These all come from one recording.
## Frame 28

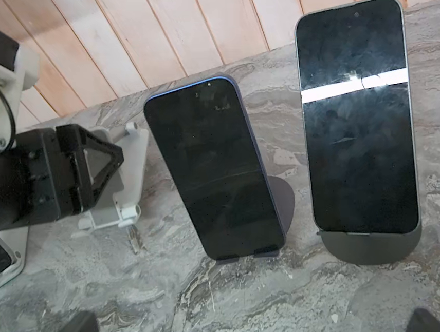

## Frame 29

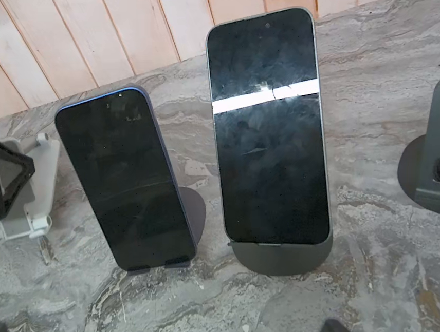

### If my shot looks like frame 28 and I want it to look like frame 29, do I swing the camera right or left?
Right.

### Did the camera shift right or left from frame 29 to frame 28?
Left.

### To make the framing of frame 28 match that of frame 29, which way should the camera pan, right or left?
Right.

